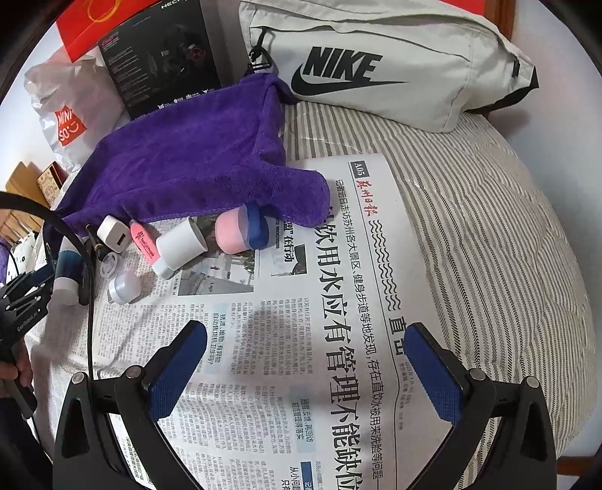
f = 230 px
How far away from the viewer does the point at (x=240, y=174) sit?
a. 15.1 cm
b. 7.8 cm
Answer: a. 15.1 cm
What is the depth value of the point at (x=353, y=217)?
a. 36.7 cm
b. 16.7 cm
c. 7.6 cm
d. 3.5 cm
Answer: b. 16.7 cm
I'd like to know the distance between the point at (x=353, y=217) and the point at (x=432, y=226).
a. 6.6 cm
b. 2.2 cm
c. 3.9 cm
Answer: a. 6.6 cm
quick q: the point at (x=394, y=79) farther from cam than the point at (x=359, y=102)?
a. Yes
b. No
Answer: b. No
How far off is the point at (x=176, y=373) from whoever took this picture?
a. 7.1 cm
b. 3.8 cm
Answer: a. 7.1 cm
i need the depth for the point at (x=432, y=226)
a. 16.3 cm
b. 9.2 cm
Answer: a. 16.3 cm
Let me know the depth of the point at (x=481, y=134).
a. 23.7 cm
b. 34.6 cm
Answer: a. 23.7 cm
